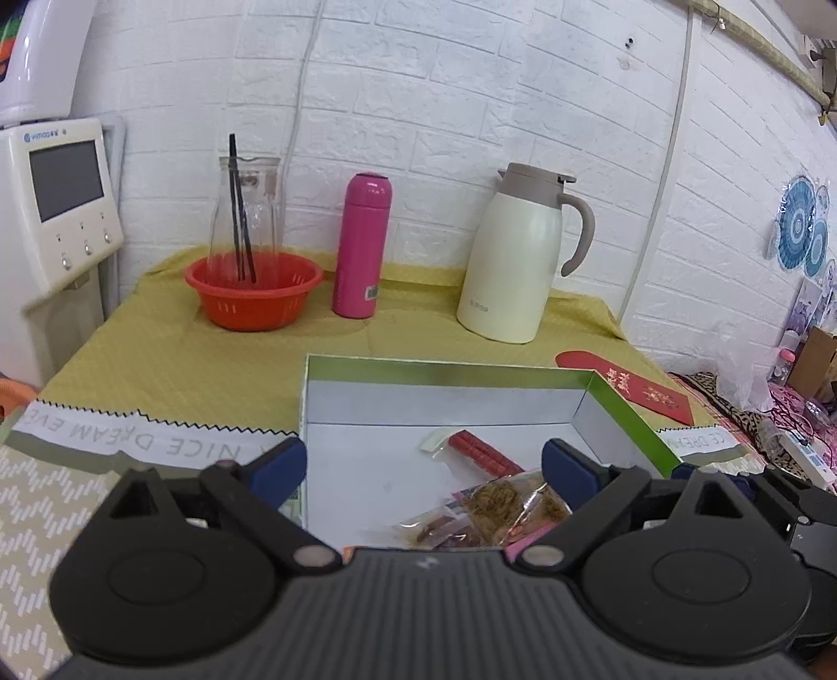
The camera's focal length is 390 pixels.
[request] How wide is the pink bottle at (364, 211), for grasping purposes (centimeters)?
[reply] approx. 6.2 centimeters
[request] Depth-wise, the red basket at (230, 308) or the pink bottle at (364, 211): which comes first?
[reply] the red basket
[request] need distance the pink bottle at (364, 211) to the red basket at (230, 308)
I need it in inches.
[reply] approx. 8.3 inches
